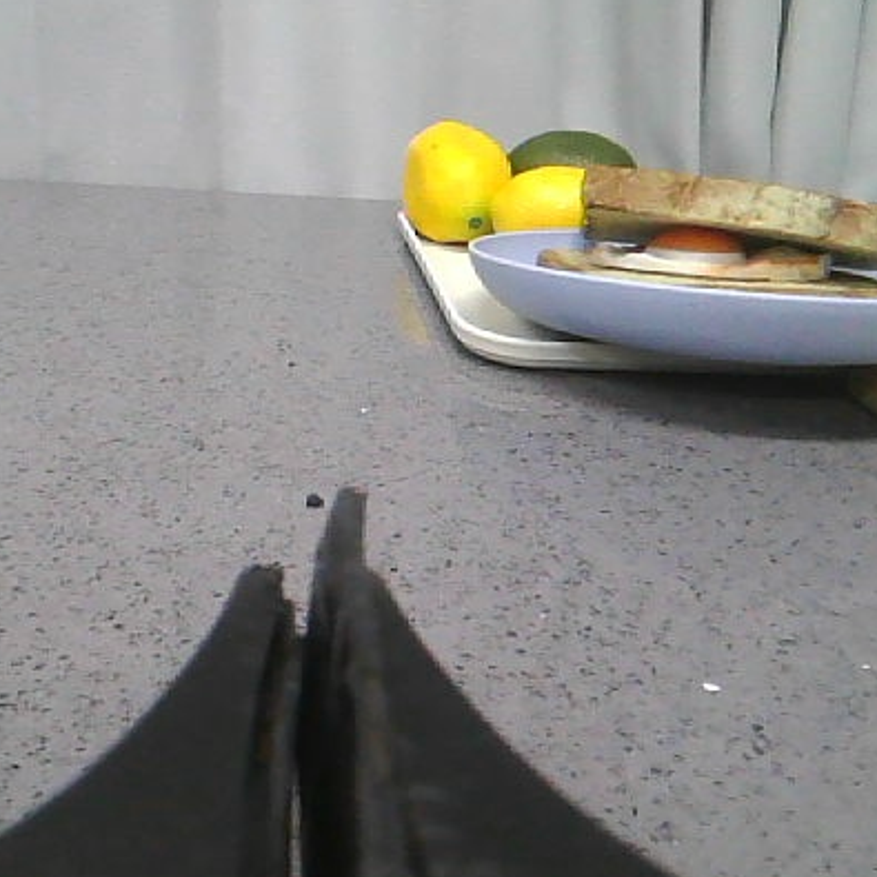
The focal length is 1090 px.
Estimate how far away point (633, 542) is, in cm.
33.2
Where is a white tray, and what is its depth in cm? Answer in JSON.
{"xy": [489, 327], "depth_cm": 50.5}
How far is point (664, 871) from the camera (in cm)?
6.7
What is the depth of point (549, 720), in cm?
25.1
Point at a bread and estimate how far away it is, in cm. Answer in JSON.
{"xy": [633, 203], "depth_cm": 46.2}
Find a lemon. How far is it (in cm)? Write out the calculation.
Position in the image: (456, 165)
Opposite edges: (457, 123), (457, 240)
Span in the image = 240 - 123 = 117 px
Actual span ≈ 7.3 cm
Depth = focal length · actual span / span in the image = 1090 · 7.3 / 117 = 68.0 cm
